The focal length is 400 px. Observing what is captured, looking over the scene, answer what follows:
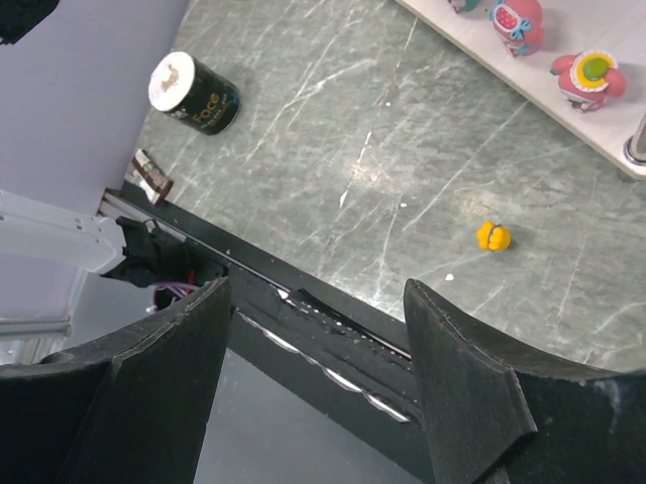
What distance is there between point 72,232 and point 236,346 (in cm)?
27.0

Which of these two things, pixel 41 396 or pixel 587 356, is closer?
pixel 41 396

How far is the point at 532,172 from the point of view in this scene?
1.425 feet

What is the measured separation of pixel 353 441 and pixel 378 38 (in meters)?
0.539

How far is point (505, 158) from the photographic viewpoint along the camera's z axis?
451 millimetres

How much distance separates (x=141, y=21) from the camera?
2.492 feet

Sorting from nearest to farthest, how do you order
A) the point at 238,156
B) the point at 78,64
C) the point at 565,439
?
the point at 565,439 → the point at 238,156 → the point at 78,64

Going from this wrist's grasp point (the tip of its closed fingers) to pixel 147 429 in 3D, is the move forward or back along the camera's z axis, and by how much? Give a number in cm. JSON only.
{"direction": "back", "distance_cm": 6.6}

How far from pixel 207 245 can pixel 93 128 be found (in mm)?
348

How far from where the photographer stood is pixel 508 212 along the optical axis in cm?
44.1

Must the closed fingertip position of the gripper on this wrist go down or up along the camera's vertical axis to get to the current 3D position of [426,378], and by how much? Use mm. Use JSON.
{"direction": "down", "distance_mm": 21}

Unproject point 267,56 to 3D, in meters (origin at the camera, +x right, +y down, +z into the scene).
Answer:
(-0.104, -0.304, 0.656)

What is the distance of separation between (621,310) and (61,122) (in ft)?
2.895

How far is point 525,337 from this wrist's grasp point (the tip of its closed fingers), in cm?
35.0

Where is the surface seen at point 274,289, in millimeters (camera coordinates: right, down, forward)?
(-83, 74, 584)

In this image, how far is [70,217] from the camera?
1.560 ft

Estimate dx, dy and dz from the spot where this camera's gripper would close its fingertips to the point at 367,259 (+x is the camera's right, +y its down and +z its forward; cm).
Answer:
(5.4, 0.7, 36.7)

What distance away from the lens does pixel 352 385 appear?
498mm

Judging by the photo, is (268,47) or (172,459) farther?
(268,47)

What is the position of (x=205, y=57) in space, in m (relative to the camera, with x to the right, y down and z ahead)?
(-0.234, -0.340, 0.735)

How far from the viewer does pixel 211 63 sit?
0.725 meters

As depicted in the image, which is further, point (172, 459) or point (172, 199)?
point (172, 199)

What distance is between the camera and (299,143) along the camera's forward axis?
599mm

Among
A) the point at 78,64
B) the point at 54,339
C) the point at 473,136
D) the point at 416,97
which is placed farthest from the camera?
the point at 54,339

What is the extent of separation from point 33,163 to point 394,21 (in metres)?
0.658

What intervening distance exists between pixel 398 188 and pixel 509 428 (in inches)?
18.27

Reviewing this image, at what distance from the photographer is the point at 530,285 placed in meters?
0.420
